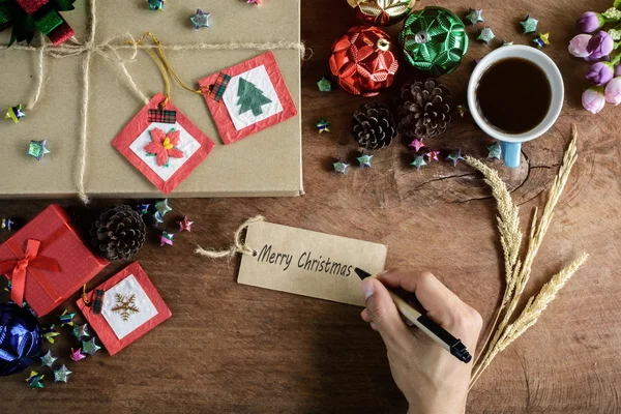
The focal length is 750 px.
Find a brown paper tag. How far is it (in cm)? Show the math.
Position in the image: (308, 262)
Edge pixels: (243, 255), (381, 270)
Size in the image = √((381 - 243)² + (270 - 255)²) = 139 px
Actual size ≈ 13.4 cm
Depth = focal length × actual size / size in the image = 750 × 13.4 / 139 = 72.3 cm
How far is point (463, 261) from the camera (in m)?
0.73
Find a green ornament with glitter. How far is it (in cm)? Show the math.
Position in the image: (434, 40)
Edge pixels: (410, 15), (457, 65)
Size in the image = √((457 - 410)² + (65 - 15)²) = 69 px
Actual size ≈ 6.3 cm
Depth = focal length × actual size / size in the image = 750 × 6.3 / 69 = 68.5 cm
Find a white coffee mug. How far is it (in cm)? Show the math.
Position in the image: (548, 120)
Edge pixels: (506, 165), (526, 46)
Size in the image = √((526 - 506)² + (165 - 46)²) = 121 px
Actual size ≈ 11.1 cm
Depth = focal length × actual size / size in the image = 750 × 11.1 / 121 = 68.8 cm
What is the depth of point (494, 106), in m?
0.69
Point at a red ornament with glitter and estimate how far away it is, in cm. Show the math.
Position in the image: (363, 61)
Edge pixels: (359, 26), (367, 95)
Size in the image = √((367 - 359)² + (95 - 26)²) = 69 px
Actual size ≈ 6.3 cm
Depth = focal length × actual size / size in the image = 750 × 6.3 / 69 = 68.5 cm
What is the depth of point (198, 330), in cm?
72.7
